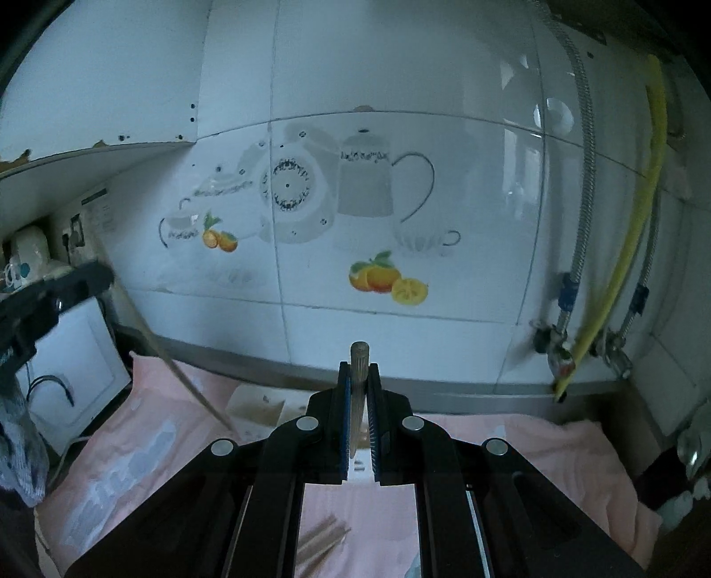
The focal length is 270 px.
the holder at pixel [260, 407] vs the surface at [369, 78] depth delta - 0.099 m.
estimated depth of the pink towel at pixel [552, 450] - 0.323 m.
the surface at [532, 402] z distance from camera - 0.350 m.
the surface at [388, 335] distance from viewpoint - 0.373 m.
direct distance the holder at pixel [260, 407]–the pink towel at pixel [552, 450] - 0.474 m.
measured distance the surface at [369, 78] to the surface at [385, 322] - 0.311 m.
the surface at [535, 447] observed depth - 0.339 m.
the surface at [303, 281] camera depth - 0.362 m.
